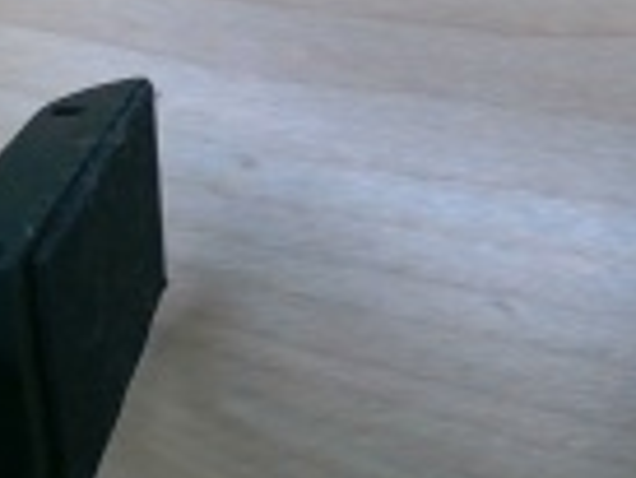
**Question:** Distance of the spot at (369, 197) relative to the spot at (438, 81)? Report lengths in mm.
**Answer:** Around 17 mm

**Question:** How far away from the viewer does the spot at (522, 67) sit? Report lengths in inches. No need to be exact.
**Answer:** Around 5 in

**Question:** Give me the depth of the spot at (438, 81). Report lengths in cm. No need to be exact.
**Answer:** Around 12 cm

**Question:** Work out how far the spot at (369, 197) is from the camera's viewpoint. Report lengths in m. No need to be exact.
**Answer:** Around 0.11 m

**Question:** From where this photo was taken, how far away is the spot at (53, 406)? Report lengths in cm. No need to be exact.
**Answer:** Around 7 cm

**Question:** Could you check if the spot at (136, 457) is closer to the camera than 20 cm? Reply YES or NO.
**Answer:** YES

